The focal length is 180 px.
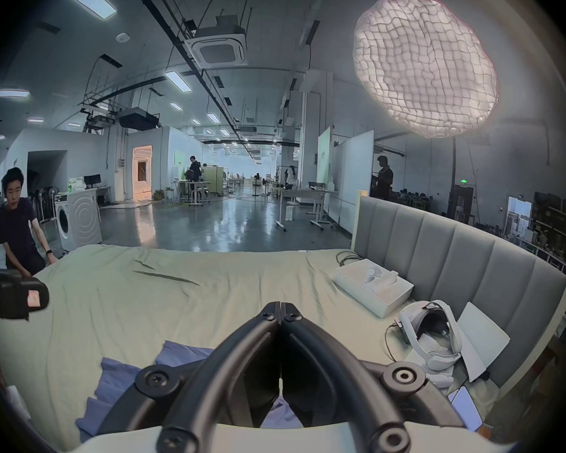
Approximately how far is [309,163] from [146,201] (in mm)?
6102

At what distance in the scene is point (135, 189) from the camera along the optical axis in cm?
559.9

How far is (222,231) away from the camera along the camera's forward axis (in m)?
3.009

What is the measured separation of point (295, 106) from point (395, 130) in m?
4.372

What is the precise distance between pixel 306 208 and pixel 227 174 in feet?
11.184

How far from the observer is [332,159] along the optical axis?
3987 millimetres

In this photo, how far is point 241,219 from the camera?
3.852 meters

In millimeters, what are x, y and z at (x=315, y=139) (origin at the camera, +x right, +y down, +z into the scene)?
(1101, -2900, 5524)

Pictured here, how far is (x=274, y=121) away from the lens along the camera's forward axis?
6.884m

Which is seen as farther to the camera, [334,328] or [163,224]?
[163,224]

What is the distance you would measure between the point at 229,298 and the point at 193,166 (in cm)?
624.7

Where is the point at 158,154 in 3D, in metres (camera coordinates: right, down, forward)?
(-4.814, -2.822, 5.539)

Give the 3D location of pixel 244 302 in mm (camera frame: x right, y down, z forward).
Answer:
(-136, 268, 585)

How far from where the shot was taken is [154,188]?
5821 mm

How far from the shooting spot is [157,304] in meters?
0.492

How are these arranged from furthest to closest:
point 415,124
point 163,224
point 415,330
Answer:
point 163,224 > point 415,124 > point 415,330

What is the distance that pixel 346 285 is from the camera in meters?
0.673

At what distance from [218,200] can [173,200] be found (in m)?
1.654

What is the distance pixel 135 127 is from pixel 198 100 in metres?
2.702

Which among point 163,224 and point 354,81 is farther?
point 354,81

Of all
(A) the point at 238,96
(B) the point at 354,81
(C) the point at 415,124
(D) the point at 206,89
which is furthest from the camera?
(A) the point at 238,96

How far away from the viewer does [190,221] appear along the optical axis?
3555 millimetres

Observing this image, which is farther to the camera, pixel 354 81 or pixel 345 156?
pixel 354 81
